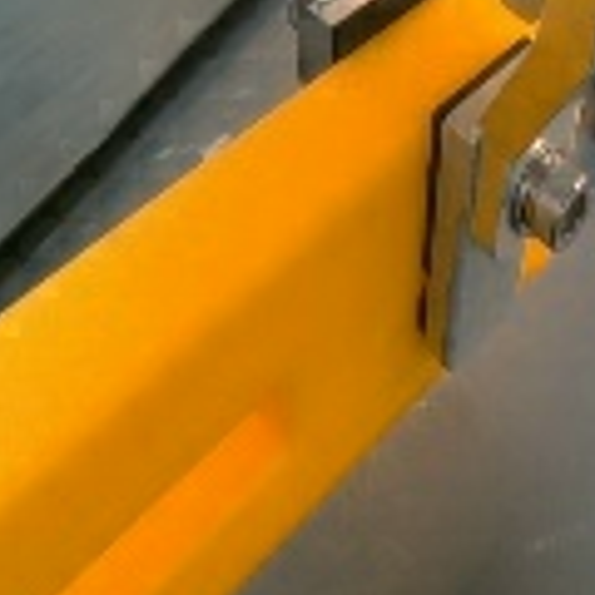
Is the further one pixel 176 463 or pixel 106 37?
pixel 106 37

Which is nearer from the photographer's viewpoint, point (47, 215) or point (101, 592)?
point (101, 592)

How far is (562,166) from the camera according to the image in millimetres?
120

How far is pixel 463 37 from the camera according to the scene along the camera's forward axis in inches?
5.28

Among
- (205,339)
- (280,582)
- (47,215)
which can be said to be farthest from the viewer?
(47,215)

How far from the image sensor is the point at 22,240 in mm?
260

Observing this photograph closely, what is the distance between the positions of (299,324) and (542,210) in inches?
1.56

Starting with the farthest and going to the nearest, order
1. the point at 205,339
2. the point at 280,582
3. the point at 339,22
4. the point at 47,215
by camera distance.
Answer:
the point at 47,215
the point at 280,582
the point at 339,22
the point at 205,339

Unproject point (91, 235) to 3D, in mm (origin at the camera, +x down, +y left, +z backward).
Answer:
(-14, 67, -264)

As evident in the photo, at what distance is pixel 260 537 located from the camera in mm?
140

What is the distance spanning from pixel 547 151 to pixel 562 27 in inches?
0.62

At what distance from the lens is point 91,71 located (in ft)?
0.905

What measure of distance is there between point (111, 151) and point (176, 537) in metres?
0.177

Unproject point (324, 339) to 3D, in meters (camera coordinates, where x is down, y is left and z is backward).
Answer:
(0.005, -0.005, -0.126)

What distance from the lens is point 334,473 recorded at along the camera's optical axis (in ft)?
0.488

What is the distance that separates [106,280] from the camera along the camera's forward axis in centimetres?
10.7

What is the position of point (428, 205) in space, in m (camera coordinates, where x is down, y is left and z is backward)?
(-0.011, -0.022, -0.132)

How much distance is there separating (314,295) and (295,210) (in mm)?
11

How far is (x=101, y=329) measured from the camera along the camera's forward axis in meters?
0.103

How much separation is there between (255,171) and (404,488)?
4.05 inches

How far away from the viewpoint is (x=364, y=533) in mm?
195

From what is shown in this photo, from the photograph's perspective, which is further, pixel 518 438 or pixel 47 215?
pixel 47 215

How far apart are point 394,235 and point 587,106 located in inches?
6.86
